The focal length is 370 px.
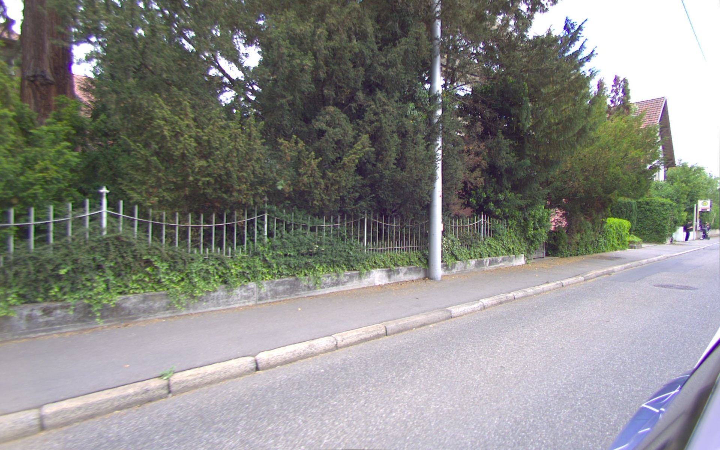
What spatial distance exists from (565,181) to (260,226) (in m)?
11.6

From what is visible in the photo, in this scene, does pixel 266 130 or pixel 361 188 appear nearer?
pixel 266 130

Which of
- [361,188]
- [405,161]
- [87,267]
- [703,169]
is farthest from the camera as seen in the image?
[703,169]

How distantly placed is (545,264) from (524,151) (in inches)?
133

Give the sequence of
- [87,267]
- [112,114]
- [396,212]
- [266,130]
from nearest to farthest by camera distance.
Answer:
1. [87,267]
2. [112,114]
3. [266,130]
4. [396,212]

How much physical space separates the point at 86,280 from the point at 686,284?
40.7ft

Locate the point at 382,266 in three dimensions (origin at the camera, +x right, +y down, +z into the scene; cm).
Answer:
(57, 92, 784)

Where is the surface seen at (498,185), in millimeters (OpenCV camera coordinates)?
(4446, -1040, 11564)

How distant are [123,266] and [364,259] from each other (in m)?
4.21

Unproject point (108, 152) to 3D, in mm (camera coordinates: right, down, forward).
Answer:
(-4275, -1147, 6458)

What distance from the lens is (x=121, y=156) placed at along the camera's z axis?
16.9 feet

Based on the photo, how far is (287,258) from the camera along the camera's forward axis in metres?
6.40

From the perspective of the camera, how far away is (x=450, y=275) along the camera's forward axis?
349 inches

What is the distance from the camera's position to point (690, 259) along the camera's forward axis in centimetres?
1543

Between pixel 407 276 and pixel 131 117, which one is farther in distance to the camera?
pixel 407 276

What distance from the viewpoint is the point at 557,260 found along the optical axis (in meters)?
12.6

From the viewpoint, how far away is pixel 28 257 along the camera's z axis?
4.25 metres

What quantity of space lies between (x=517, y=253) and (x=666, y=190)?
949 inches

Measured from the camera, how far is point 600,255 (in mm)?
14562

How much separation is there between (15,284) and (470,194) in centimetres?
1110

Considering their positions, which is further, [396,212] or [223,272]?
[396,212]

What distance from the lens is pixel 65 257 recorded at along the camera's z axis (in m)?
4.42

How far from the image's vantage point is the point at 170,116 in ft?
16.7
